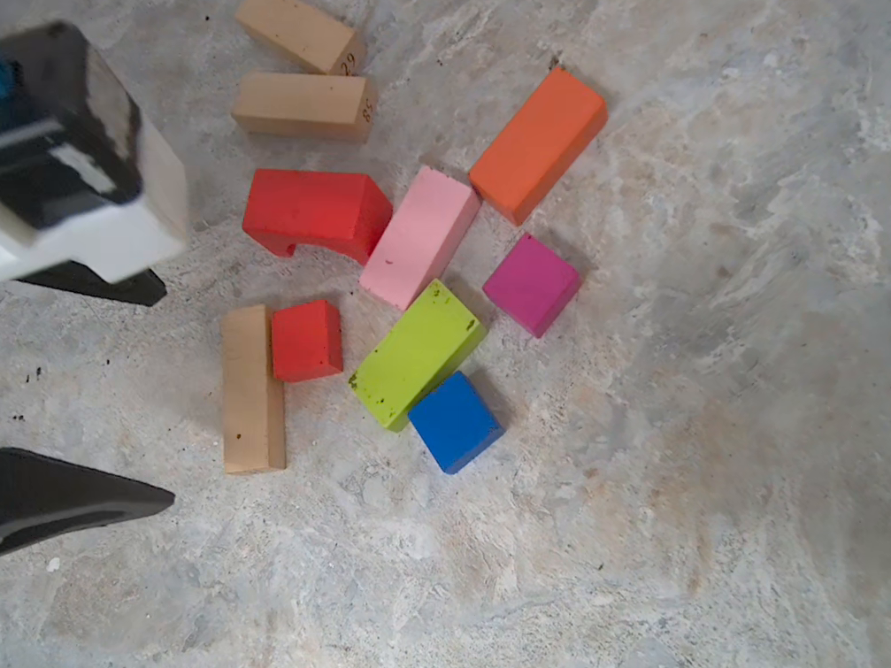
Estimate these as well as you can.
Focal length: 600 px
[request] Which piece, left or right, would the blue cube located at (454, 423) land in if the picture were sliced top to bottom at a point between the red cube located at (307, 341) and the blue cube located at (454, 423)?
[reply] Right.
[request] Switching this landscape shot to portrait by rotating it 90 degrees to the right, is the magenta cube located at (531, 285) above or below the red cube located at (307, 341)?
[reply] Below.
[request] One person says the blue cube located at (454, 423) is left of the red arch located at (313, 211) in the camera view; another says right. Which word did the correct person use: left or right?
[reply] Right.
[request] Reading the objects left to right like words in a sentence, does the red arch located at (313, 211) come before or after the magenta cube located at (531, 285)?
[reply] Before.
